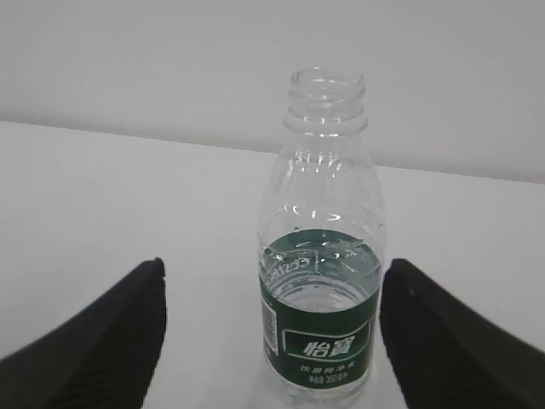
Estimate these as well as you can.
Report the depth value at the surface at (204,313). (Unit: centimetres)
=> 28.9 cm
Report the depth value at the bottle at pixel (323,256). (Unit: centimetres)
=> 18.3 cm
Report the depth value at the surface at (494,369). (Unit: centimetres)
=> 6.6 cm
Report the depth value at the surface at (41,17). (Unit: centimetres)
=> 51.7 cm
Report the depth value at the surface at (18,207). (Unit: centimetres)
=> 41.4 cm
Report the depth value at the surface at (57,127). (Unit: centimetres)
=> 61.4 cm
